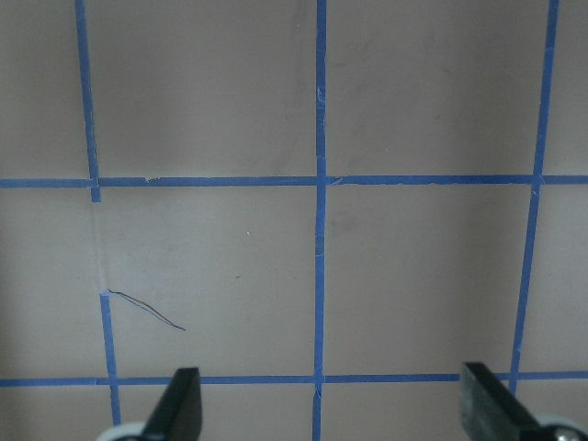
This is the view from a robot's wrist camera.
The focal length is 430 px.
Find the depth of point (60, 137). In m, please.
0.453 m
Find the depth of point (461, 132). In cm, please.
45.9 cm
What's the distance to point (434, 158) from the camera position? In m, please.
0.464 m
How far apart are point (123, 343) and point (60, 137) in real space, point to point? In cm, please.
24.3 cm
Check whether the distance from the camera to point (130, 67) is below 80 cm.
yes
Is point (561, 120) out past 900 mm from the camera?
no
